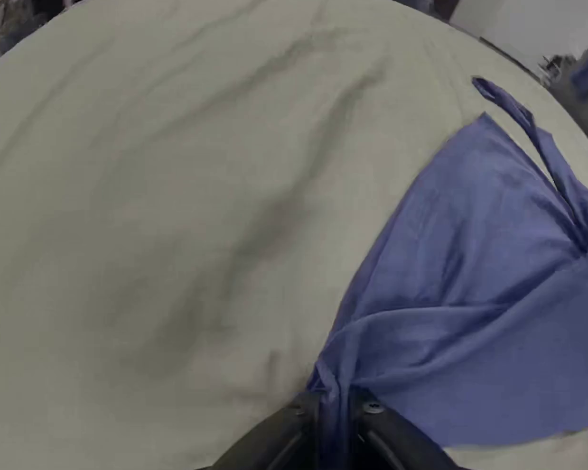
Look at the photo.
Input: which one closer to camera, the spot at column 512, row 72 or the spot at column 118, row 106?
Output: the spot at column 118, row 106
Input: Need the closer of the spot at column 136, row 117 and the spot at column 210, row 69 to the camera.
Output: the spot at column 136, row 117
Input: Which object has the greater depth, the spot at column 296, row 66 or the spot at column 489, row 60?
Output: the spot at column 489, row 60
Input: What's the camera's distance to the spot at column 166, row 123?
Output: 170mm
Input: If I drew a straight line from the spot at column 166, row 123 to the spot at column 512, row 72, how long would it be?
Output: 1098mm
